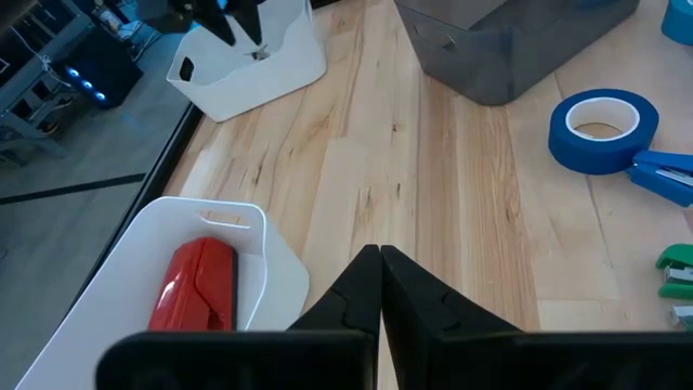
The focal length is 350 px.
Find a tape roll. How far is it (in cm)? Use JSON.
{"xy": [596, 156], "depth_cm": 23.3}
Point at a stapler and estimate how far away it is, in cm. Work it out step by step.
Pixel: (198, 299)
Edges: (162, 284), (236, 284)
Span in the image = 236 - 162 = 74 px
True span ≈ 5.6 cm
Distance = focal length × true span / span in the image = 350 × 5.6 / 74 = 26.5 cm
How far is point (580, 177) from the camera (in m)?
0.248
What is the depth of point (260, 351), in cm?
3.5
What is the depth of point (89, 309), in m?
0.255
